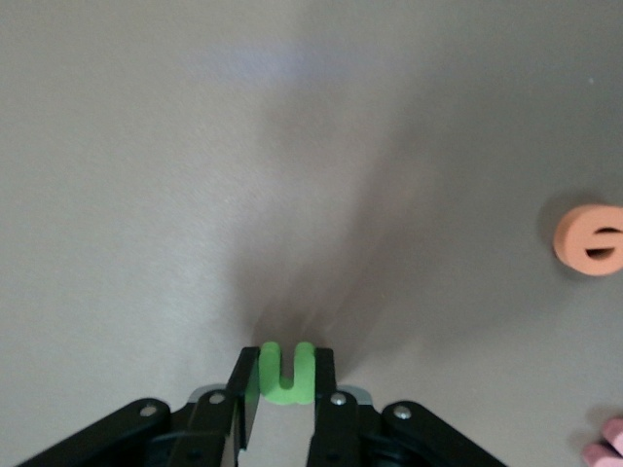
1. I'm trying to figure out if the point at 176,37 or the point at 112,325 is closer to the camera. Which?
The point at 176,37
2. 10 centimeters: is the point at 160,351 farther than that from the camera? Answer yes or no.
Yes
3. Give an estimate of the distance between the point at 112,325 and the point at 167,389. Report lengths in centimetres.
About 3.8 centimeters
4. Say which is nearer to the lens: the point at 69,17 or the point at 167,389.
The point at 69,17
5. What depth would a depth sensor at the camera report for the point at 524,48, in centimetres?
About 13.2 centimeters
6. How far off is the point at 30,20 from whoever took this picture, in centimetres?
About 14.4 centimeters
